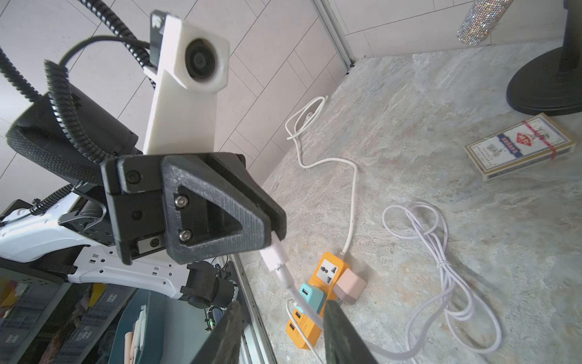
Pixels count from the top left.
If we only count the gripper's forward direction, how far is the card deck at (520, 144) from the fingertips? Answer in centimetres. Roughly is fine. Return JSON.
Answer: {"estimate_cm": 22}
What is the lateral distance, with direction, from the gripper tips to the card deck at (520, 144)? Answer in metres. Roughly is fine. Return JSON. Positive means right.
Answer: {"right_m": 0.33}
